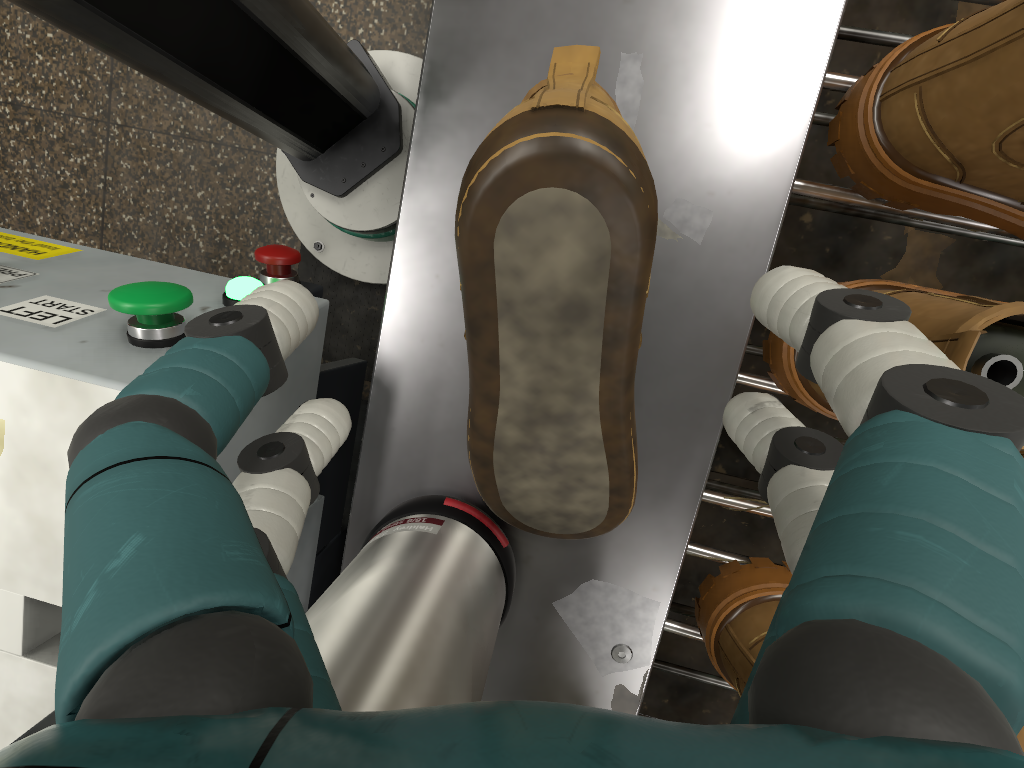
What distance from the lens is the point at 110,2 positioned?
0.505m

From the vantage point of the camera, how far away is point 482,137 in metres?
0.342

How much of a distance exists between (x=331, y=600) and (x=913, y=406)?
0.267 meters

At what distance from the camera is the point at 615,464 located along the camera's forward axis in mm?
270

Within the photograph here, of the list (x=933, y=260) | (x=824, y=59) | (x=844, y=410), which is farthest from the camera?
(x=933, y=260)

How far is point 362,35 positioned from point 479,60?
95.8cm

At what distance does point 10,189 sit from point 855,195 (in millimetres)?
1774

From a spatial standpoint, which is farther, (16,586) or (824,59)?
(824,59)

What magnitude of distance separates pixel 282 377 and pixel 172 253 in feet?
4.509

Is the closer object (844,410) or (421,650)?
(844,410)

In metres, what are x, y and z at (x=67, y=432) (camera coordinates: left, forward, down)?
(0.231, 0.256, 0.025)

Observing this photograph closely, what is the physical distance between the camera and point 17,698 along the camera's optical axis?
11.32 inches

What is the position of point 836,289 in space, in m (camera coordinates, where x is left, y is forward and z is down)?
(-0.068, 0.104, -0.020)

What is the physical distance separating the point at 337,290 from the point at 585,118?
1088 mm

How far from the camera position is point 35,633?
0.288 metres

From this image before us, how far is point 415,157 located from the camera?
0.349 metres

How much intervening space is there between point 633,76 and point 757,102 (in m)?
0.081

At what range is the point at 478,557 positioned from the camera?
13.00 inches

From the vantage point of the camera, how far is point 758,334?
0.666m

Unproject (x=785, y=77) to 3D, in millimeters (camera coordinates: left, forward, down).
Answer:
(-174, 313, -195)

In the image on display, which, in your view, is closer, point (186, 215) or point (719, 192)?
point (719, 192)

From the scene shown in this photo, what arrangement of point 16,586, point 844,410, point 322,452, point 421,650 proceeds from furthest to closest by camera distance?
point 16,586
point 421,650
point 322,452
point 844,410

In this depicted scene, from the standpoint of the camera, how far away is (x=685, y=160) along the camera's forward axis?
0.327m
